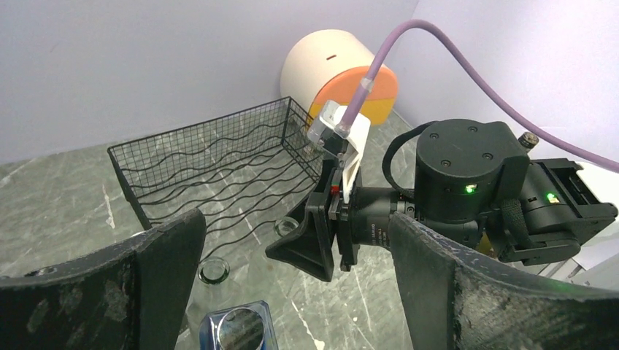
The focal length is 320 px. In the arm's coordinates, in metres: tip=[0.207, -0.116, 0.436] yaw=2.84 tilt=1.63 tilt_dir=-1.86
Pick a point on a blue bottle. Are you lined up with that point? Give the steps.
Blue bottle: pixel (237, 328)
Going straight down, the gripper lands at: (258, 319)
Offset right in the picture ≈ -0.017 m
Offset up in the picture ≈ -0.007 m
Picture right, in the arm's axes = (cos(yaw), sin(yaw)) = (cos(2.84), sin(2.84)) = (-0.955, 0.297)
Picture up, in the arm's axes = (-sin(yaw), cos(yaw)) = (-0.297, -0.955)
Move = offset right × picture right + offset up × picture up = -0.017 × (-0.955, 0.297) + (-0.007) × (-0.297, -0.955) = (0.018, 0.002) m
Goal = tip + move = (0.207, -0.116) + (0.018, 0.002) = (0.225, -0.114) m
Distance to move = √(0.018² + 0.002²) = 0.018 m
Lined up (within 0.02 m)? 0.018 < 0.02, so yes
